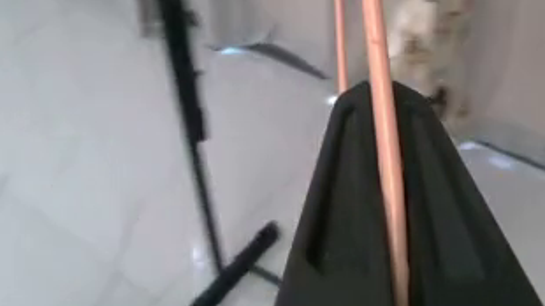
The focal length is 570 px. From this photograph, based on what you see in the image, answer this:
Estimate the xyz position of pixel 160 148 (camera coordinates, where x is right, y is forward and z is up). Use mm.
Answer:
(-308, 1626, 16)

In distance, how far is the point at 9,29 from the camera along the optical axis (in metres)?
2.111

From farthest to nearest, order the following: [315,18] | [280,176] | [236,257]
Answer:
[315,18] > [280,176] > [236,257]

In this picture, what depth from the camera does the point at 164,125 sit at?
1690 millimetres

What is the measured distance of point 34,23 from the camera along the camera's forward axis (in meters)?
2.127

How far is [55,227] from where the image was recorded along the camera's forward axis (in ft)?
4.774

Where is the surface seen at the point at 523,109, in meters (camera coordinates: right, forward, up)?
(0.668, 1.451, 0.115)

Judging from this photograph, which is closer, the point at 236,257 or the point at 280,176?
the point at 236,257

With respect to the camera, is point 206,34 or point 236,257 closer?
point 236,257

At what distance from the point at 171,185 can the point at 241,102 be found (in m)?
0.361

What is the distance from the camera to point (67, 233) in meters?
1.439

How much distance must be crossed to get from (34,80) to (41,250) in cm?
70.5

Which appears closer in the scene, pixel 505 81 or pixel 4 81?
pixel 505 81

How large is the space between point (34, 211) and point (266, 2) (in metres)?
0.940

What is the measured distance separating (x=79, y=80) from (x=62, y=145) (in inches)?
11.73

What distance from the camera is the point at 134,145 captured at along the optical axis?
5.378 feet

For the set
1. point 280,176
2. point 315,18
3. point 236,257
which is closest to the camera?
point 236,257

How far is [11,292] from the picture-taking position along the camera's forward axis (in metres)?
1.328

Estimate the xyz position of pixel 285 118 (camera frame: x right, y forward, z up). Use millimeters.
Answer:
(41, 1677, 104)

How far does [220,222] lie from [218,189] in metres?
0.108

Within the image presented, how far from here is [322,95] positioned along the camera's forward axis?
5.716ft

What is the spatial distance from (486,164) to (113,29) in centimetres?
136.2

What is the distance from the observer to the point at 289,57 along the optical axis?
187.8cm
